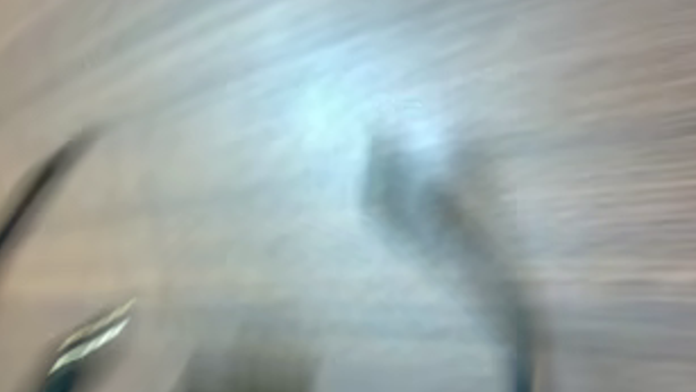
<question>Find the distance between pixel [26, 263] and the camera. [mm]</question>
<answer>Estimated at 512 millimetres.</answer>
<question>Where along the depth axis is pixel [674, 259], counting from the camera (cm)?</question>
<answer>24.9 centimetres or so.</answer>
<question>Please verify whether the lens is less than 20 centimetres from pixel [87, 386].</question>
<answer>no</answer>
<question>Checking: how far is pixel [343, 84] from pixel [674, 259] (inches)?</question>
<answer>Estimated: 5.7 inches.</answer>
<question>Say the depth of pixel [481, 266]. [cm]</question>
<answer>About 28.9 centimetres from the camera.</answer>
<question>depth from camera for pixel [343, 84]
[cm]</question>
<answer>Roughly 32.4 centimetres from the viewpoint.</answer>
